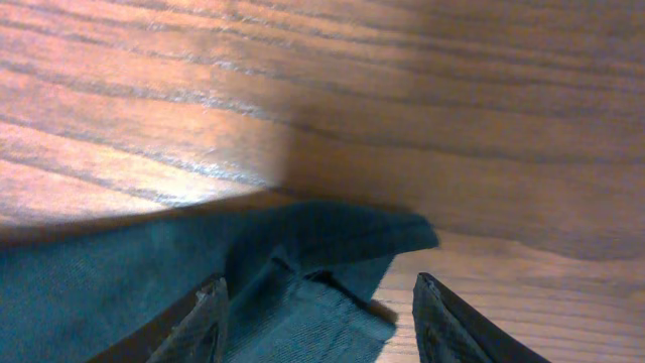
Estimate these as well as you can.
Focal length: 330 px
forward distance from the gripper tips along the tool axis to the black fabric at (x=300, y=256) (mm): 28
